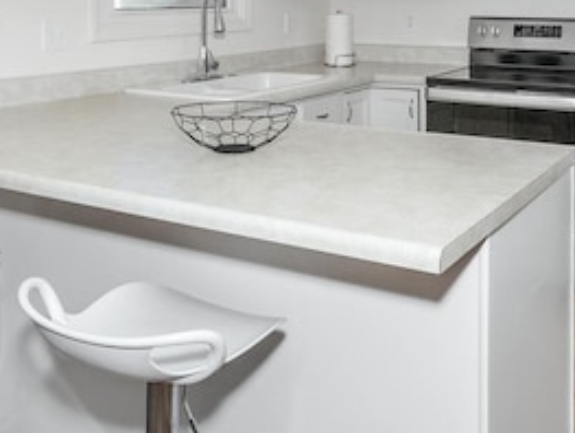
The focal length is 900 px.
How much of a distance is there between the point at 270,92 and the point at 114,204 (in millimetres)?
1862

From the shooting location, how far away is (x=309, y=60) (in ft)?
15.7

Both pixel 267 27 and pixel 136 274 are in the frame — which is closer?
pixel 136 274

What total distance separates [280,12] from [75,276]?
270cm

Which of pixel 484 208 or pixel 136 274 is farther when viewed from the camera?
pixel 136 274

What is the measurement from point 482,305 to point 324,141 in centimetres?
81

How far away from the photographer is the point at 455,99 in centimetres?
409

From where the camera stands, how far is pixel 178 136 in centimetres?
241

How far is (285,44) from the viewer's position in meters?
4.63

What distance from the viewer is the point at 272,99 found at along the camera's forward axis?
11.4 feet

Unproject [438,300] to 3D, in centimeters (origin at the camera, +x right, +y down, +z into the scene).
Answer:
(27, 15, 162)

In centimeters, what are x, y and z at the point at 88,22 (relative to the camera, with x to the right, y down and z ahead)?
(-75, -74, 341)

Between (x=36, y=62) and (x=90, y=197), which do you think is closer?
(x=90, y=197)

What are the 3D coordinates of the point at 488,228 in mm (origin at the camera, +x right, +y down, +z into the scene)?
(341, 20, 1505)

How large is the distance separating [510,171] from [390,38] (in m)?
3.24

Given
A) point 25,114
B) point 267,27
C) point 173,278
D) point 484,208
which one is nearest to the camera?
point 484,208

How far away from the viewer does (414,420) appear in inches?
66.6

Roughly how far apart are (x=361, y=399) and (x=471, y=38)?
3.26 m

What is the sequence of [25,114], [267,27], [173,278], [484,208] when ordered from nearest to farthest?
[484,208]
[173,278]
[25,114]
[267,27]

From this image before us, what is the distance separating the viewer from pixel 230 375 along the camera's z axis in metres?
1.98

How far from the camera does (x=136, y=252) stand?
2.07 meters

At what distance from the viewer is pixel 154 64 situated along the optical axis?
12.3ft

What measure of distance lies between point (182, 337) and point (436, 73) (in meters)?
3.34
